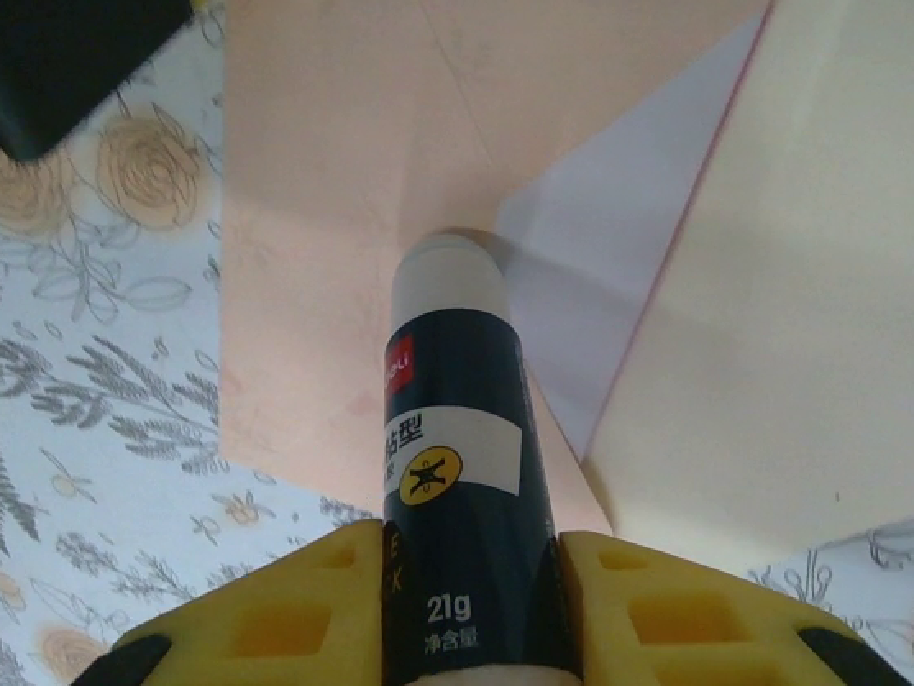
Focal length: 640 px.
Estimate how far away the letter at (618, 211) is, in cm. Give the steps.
Actual span ≈ 2.8 cm
Endpoints: (540, 179), (673, 234)
Span in the image = √((673 − 540)² + (234 − 179)²) = 144 px
Distance = focal length × actual span ÷ span in the image = 640 × 2.8 ÷ 144 = 12.4 cm
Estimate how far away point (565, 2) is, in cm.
11.1
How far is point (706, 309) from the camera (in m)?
0.126
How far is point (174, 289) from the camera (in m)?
0.158
